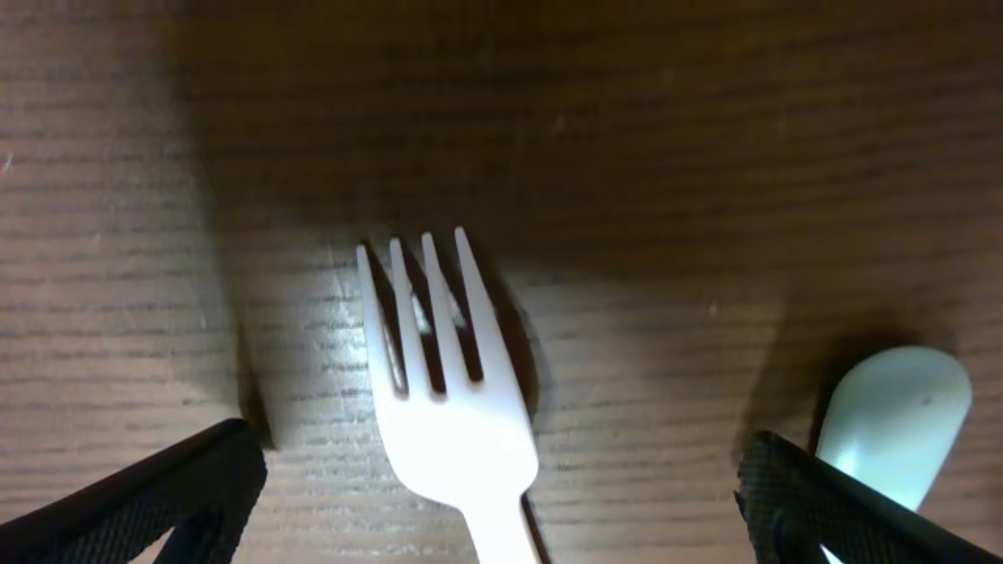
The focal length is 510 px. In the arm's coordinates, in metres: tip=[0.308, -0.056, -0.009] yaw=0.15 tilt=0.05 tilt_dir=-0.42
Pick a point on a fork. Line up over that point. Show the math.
Fork: pixel (458, 433)
Spot straight below the gripper: (495, 466)
Offset right in the picture ≈ -0.007 m
Offset up in the picture ≈ 0.008 m
Picture right, in the arm's axes = (cos(yaw), sin(yaw)) = (cos(0.15), sin(0.15)) = (0.989, 0.149)
Picture up, in the arm's axes = (-sin(yaw), cos(yaw)) = (-0.149, 0.989)
Move = offset right × picture right + offset up × picture up = -0.007 × (0.989, 0.149) + 0.008 × (-0.149, 0.989) = (-0.008, 0.007) m
Target = tip + move = (0.308, -0.056) + (-0.008, 0.007) = (0.300, -0.049) m
Distance to move = √((-0.008)² + 0.007²) = 0.011 m
Lined up before the move (within 0.02 m)? 0.011 < 0.02, so yes
